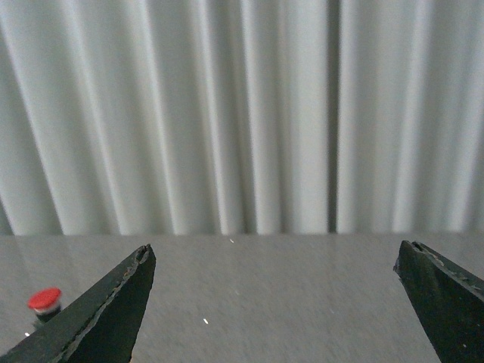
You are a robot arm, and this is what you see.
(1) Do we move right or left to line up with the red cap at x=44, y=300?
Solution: left
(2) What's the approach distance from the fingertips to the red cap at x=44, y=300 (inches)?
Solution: roughly 7.2 inches
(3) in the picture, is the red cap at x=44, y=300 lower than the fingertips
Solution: yes
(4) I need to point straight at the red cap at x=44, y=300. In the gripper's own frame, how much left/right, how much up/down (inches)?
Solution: left 10.4 inches and down 10.0 inches
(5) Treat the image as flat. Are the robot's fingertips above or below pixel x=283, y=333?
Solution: above
